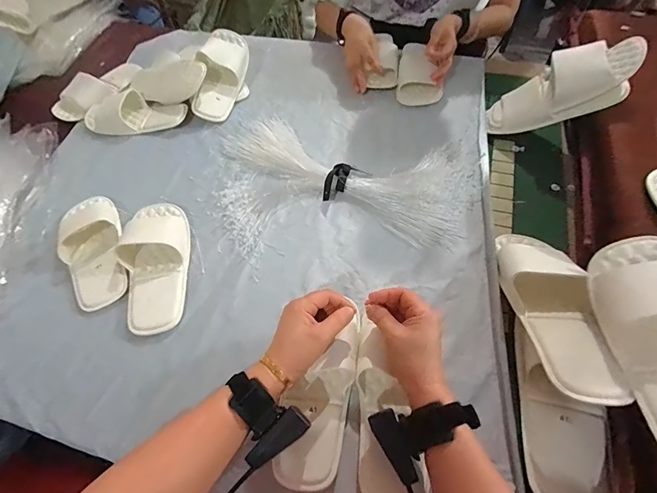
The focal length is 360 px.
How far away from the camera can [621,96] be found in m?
0.589

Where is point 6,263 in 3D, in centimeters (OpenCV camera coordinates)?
(-51.9, 2.7, 58.6)

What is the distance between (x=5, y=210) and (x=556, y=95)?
0.965 m

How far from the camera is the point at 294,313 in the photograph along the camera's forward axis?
414 mm

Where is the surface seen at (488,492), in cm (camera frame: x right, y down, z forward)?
(13.9, 21.4, 31.6)

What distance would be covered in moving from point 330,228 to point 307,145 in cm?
20.6

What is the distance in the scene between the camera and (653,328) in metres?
0.364

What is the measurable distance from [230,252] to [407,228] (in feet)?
0.958

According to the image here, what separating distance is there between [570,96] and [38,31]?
130.9 cm

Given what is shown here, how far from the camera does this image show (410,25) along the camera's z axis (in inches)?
37.83

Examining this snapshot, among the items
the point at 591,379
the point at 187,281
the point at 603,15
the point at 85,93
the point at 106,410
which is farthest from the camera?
the point at 85,93

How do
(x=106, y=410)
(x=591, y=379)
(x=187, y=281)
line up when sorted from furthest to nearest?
(x=187, y=281)
(x=106, y=410)
(x=591, y=379)

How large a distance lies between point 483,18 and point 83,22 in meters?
1.052

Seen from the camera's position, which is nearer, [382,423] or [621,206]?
[382,423]

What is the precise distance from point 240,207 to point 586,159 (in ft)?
1.861

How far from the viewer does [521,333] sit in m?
0.479

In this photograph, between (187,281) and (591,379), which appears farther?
(187,281)

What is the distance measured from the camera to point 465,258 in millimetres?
562

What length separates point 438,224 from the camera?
59.4cm

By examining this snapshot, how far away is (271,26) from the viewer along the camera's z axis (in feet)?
3.977

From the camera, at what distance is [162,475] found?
0.330 meters

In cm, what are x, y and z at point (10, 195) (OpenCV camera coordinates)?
(-57.6, -9.3, 65.8)

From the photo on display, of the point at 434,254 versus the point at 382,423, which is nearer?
the point at 382,423
